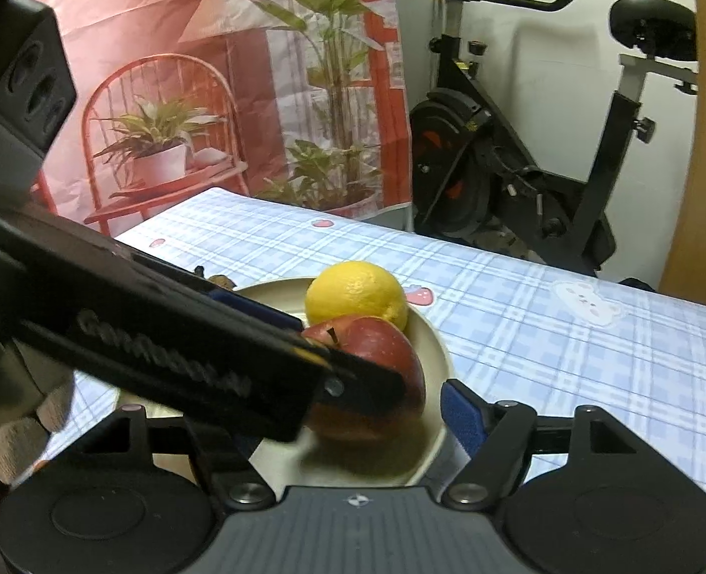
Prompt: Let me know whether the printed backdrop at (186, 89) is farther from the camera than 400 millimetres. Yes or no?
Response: yes

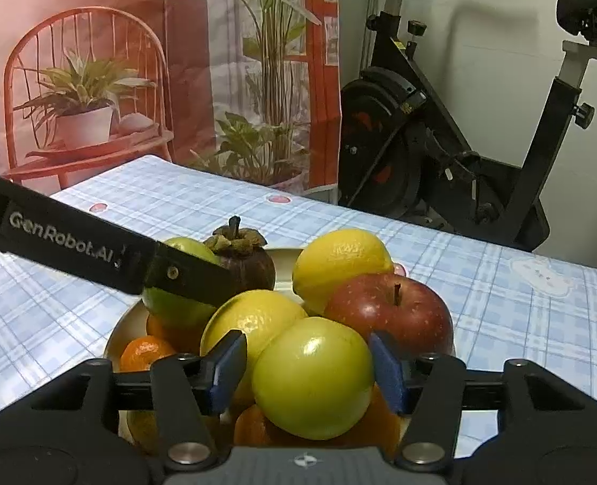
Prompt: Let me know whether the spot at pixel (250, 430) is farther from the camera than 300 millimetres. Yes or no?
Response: no

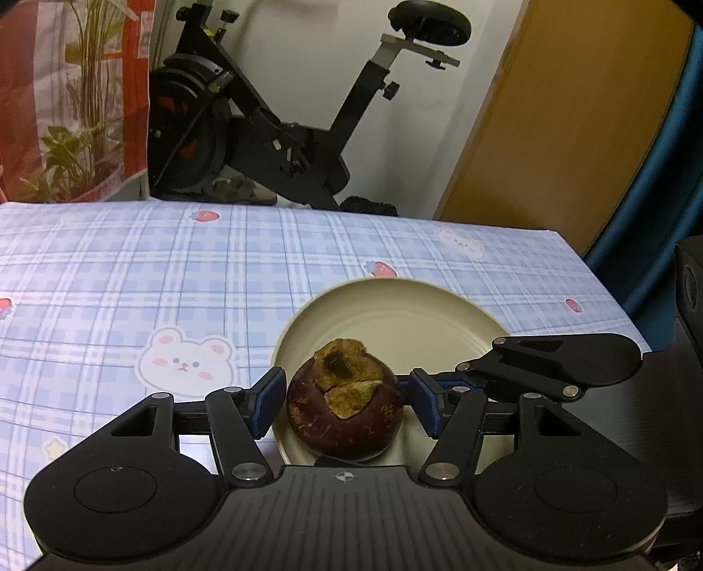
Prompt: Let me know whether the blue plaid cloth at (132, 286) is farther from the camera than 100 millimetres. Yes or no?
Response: yes

